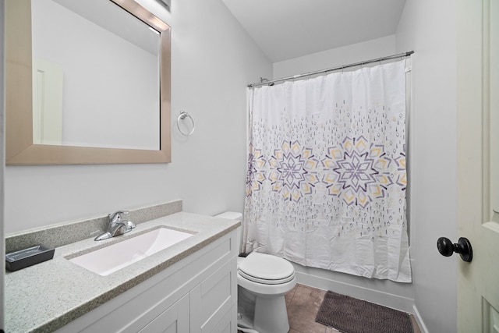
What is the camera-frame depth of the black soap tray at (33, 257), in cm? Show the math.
Opposite edges: (5, 264), (55, 249)
Actual size across the line of sight ≈ 17.4 cm
Size in the image = sqrt((55 - 5)^2 + (264 - 249)^2) = 52 px
Focal length ≈ 210 px
Depth = focal length * actual size / size in the image = 210 * 17.4 / 52 = 70.3 cm
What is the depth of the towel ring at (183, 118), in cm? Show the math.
Opposite edges: (185, 111), (185, 136)
Actual size across the line of sight ≈ 17.3 cm
Size in the image = 136 - 111 = 25 px
Depth = focal length * actual size / size in the image = 210 * 17.3 / 25 = 145.3 cm
